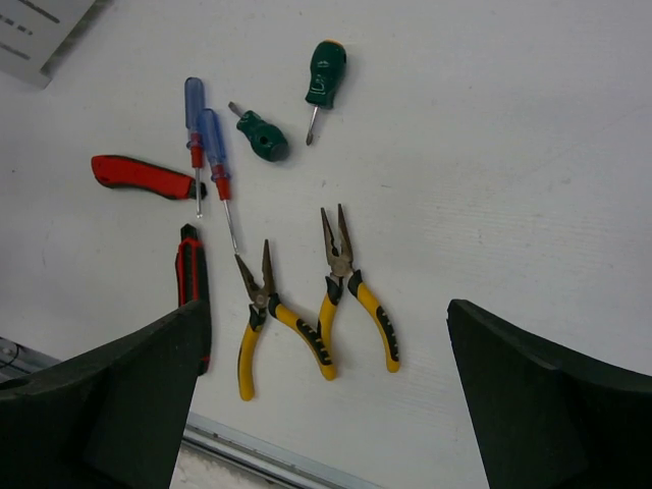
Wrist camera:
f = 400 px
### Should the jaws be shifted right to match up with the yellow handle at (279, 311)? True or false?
False.

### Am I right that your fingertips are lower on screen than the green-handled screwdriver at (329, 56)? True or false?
True.

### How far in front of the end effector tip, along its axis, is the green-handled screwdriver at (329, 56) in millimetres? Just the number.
300

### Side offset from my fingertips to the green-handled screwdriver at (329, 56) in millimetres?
right 3

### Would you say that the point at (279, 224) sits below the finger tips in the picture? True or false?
False.

